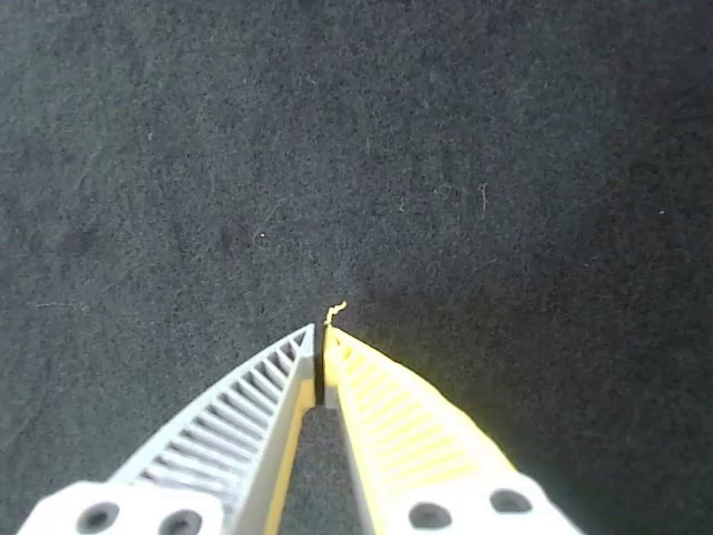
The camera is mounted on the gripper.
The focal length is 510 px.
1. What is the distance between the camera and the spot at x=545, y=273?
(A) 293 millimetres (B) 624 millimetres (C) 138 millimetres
C
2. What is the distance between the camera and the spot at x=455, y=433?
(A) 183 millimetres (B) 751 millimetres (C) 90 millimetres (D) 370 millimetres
C
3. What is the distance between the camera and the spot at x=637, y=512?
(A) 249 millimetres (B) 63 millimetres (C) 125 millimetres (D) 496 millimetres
C
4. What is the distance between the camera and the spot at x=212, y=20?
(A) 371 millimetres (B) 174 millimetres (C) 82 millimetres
B
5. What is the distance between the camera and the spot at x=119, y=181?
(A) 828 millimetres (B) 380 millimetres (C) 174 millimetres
C
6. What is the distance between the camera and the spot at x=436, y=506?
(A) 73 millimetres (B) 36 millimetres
A
